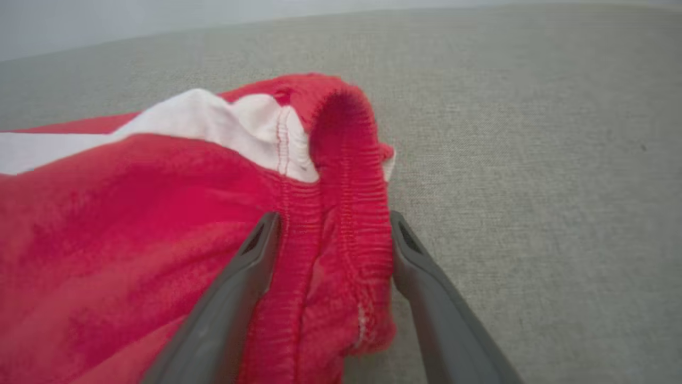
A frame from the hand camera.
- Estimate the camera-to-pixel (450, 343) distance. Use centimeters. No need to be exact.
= 6
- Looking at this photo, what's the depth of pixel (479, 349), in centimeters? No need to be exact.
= 6
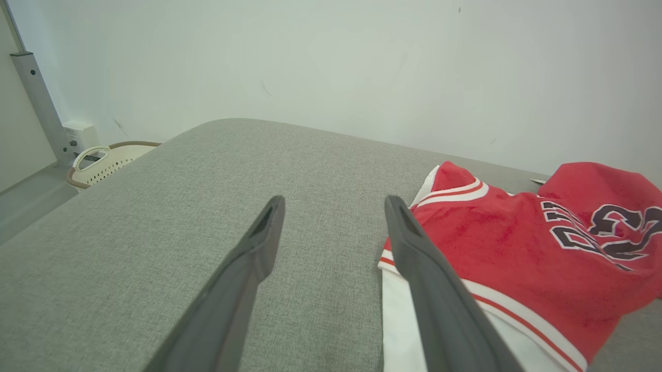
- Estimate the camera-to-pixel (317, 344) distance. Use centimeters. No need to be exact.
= 16
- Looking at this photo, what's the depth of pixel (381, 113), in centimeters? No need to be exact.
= 59
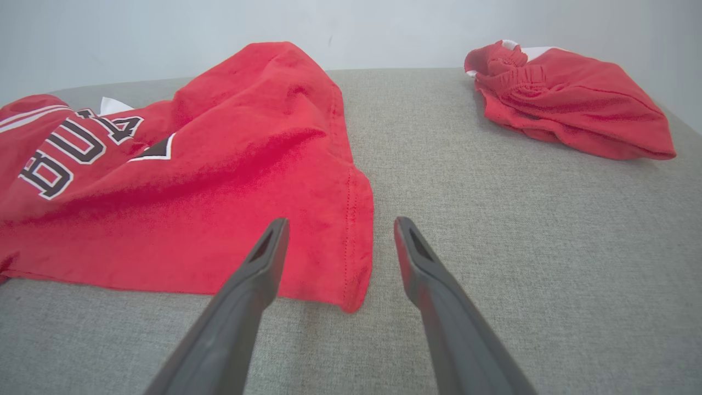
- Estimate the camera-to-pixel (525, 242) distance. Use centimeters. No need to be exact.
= 16
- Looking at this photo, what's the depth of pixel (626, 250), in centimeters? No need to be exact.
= 16
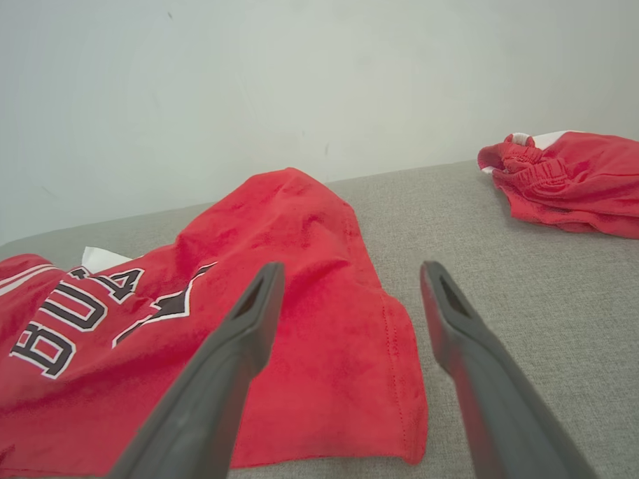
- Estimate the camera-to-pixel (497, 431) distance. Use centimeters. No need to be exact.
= 6
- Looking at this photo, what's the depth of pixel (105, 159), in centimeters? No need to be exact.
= 66
